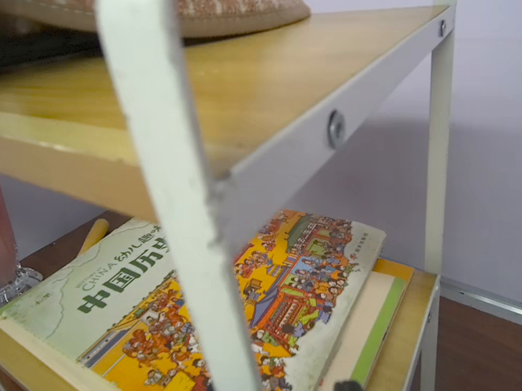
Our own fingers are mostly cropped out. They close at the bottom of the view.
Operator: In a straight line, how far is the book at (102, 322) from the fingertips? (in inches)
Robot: 8.0 inches
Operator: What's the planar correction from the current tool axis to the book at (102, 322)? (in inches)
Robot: left: 4.5 inches, then down: 4.4 inches
